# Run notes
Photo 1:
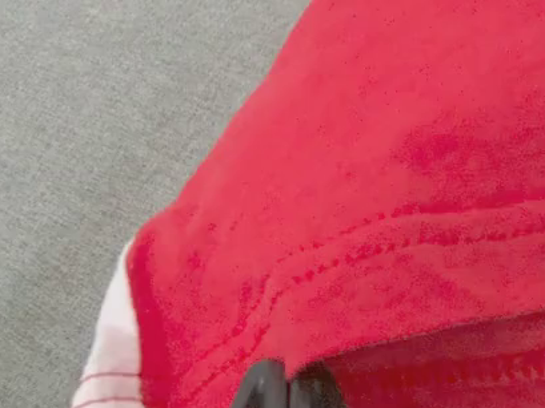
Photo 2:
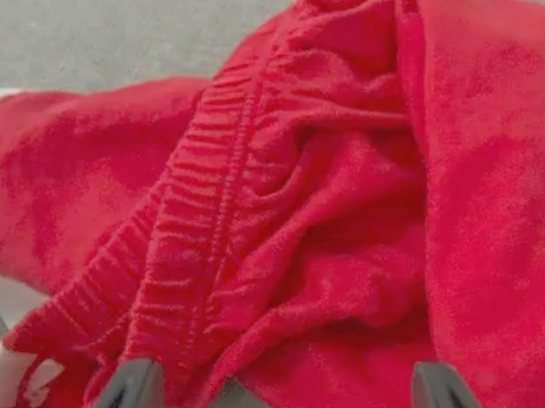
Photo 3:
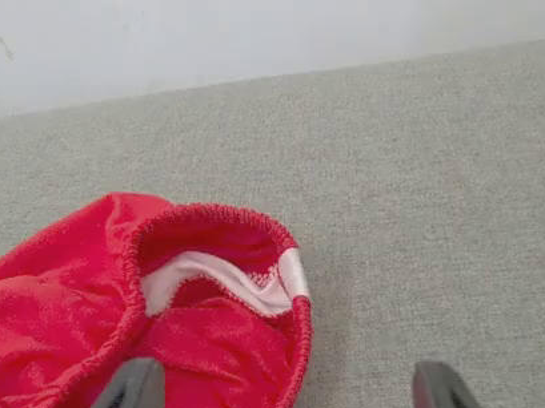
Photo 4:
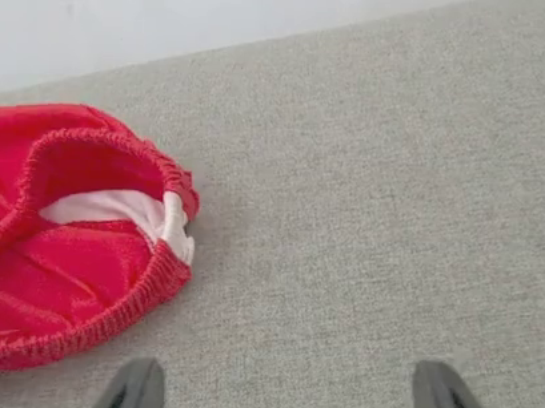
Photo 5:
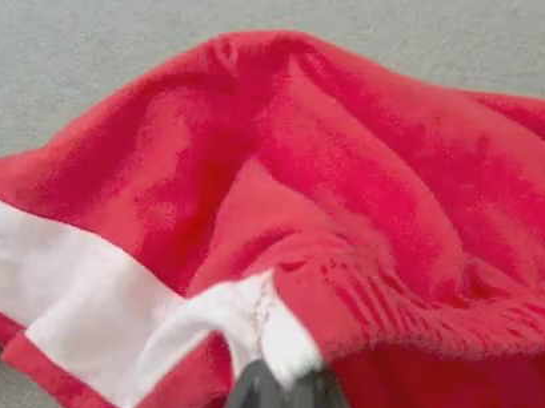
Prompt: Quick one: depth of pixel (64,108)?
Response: Roughly 33.2 centimeters from the viewpoint.

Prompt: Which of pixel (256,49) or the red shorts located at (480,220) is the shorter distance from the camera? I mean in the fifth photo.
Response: The red shorts located at (480,220) is the nearer one.

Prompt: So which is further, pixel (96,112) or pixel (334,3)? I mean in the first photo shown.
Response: Pixel (96,112) is farther.

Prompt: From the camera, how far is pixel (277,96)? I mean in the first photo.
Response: That's 13.8 centimeters.

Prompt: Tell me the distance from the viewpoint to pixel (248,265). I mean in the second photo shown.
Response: Its depth is about 15.3 centimeters.

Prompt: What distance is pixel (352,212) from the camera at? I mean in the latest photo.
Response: It's 16.7 centimeters away.

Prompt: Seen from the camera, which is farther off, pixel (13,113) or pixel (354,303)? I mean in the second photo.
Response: Pixel (13,113), by depth.

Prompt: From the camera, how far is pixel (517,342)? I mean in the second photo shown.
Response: Maybe 12.3 centimeters.

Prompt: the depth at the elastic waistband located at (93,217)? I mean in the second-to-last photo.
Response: Its depth is about 26.2 centimeters.

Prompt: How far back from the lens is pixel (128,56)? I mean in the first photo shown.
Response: That's 26.0 centimeters.

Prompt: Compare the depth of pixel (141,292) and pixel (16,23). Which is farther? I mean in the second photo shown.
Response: Pixel (16,23), I'd say.

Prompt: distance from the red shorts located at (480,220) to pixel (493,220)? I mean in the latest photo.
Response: Close to 0.3 centimeters.

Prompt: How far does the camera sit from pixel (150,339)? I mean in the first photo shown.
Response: It's about 12.3 centimeters away.

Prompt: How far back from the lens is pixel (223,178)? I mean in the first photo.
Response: 13.5 centimeters or so.

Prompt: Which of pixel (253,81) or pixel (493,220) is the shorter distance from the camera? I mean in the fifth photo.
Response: Pixel (493,220), I think.

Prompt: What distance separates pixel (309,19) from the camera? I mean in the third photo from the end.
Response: About 54.8 centimeters from the camera.

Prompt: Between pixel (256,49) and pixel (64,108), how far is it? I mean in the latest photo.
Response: Approximately 16.2 centimeters.

